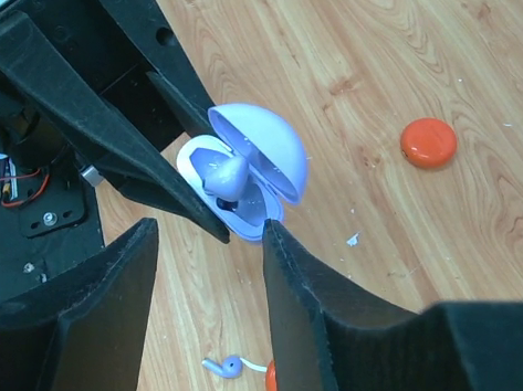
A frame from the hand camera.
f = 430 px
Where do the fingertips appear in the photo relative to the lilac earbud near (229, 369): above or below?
above
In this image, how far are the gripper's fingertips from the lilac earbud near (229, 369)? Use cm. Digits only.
25.3
